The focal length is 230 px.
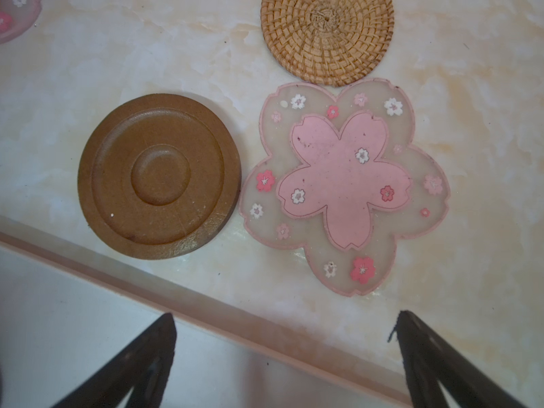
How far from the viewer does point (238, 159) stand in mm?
167

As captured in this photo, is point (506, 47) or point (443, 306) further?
point (506, 47)

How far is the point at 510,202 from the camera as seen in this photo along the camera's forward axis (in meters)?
0.164

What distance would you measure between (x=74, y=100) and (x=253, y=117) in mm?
136

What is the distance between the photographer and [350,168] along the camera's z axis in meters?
0.170

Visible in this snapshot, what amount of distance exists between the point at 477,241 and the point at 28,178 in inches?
13.00

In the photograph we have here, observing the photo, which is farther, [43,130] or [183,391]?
[43,130]

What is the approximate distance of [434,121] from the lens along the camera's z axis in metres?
0.173

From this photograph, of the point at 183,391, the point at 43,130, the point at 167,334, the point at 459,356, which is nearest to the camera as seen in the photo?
the point at 459,356

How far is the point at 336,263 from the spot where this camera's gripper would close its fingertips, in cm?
7.8

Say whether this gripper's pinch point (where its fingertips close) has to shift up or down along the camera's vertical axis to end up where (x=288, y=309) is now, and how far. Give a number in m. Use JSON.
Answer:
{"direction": "down", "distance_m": 0.020}

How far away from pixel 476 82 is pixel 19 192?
14.09 inches

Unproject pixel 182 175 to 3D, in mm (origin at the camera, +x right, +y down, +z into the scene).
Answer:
(-64, -19, 167)

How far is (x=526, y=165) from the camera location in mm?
167

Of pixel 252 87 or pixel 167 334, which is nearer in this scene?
pixel 167 334

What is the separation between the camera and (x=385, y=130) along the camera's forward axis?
17.2 cm

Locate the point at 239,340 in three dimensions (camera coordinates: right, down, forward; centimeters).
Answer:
(-2.1, 8.3, 15.4)

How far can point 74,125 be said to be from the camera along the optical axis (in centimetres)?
17.8

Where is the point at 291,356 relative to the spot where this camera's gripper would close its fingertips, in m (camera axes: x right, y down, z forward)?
(0.008, 0.047, 0.060)

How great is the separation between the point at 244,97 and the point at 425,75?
0.148 metres

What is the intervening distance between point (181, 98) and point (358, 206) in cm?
14.9

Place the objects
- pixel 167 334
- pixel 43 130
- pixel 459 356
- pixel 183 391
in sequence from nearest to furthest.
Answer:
pixel 459 356 < pixel 167 334 < pixel 183 391 < pixel 43 130

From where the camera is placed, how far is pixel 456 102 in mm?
174

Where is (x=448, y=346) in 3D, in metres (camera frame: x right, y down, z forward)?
(0.060, 0.045, 0.075)

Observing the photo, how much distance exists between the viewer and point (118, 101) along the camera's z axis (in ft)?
0.590

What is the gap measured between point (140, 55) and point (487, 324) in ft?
1.047

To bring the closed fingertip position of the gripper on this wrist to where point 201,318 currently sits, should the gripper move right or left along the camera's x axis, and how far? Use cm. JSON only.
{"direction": "left", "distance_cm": 5.4}
